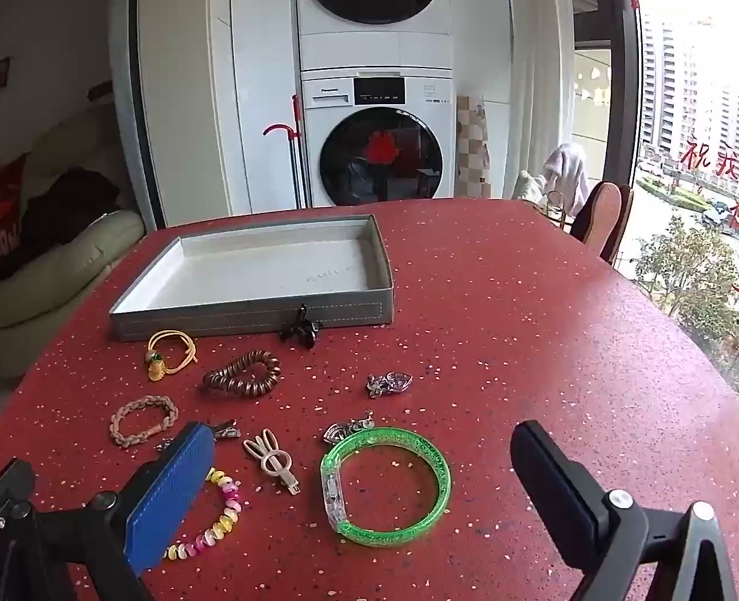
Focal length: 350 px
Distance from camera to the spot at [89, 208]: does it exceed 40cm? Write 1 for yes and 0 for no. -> 1
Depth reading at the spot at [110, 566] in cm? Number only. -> 3.7
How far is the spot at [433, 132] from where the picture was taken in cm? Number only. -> 128.7
